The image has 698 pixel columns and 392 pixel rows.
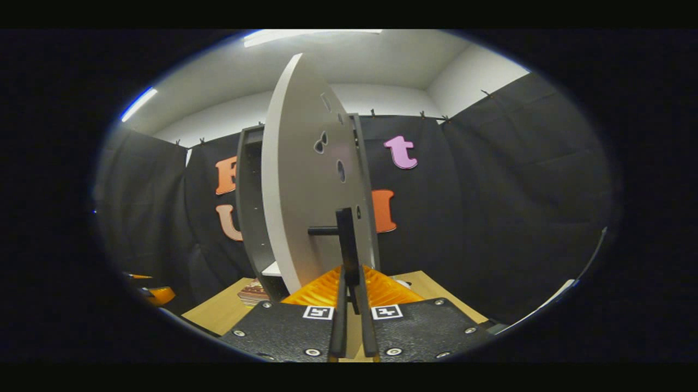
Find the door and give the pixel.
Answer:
(306, 180)

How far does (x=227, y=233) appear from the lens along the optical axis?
3.140 ft

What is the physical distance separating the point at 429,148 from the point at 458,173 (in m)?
0.305

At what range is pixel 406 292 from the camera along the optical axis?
0.087 metres

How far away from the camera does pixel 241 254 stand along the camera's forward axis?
97.7 cm

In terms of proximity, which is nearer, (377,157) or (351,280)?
(351,280)

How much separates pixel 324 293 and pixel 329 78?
7.872ft

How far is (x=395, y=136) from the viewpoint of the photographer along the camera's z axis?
44.64 inches

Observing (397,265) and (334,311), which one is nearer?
(334,311)

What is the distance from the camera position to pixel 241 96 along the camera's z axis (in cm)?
156.2

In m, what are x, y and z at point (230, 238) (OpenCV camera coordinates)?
(-0.839, 0.306, 0.979)

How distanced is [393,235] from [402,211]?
189 mm

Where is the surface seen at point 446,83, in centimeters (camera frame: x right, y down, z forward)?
(117.3, -161.7, 136.1)

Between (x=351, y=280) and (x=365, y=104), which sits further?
(x=365, y=104)

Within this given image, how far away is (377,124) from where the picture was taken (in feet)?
3.756

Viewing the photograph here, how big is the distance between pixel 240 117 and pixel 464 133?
2.330 meters

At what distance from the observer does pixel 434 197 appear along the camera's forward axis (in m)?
1.098

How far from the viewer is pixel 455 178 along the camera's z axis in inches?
43.40
